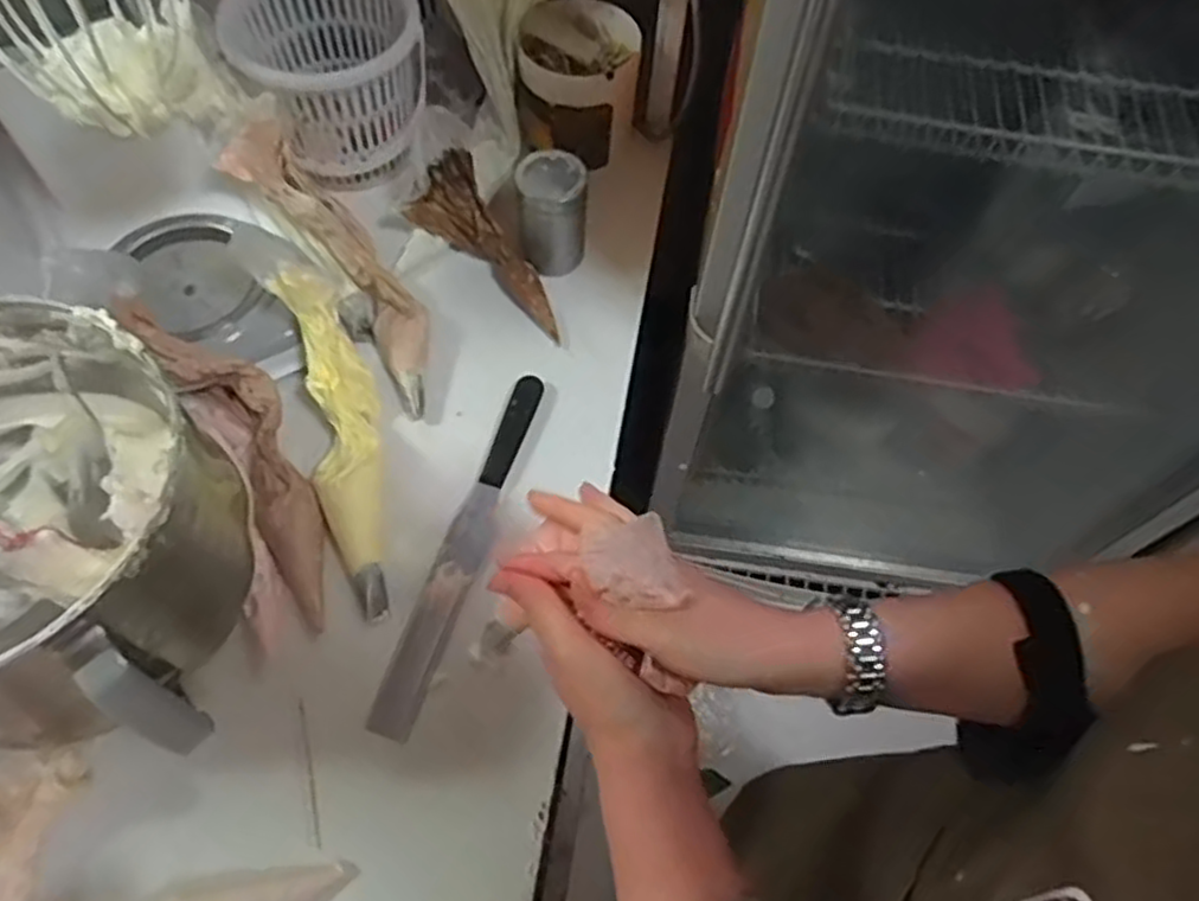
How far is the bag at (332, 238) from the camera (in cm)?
71.3
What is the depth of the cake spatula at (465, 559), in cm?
65.1
